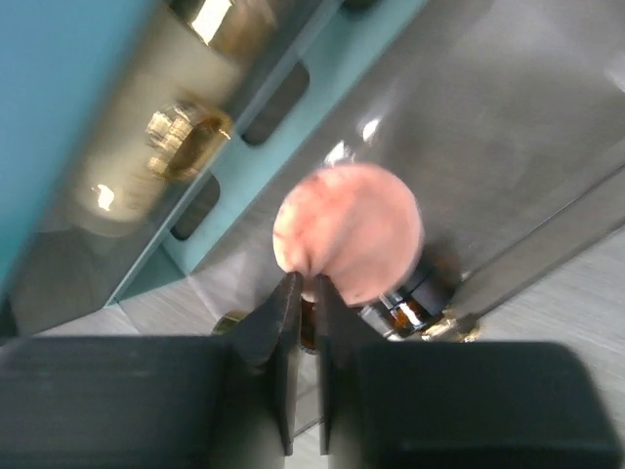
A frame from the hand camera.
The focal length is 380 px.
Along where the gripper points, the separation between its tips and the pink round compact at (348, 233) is 0.9 centimetres.
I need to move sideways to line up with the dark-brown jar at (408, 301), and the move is 5.4 centimetres to the right.
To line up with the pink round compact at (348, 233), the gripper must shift right.
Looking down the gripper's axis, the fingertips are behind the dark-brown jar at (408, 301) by 2.3 centimetres.
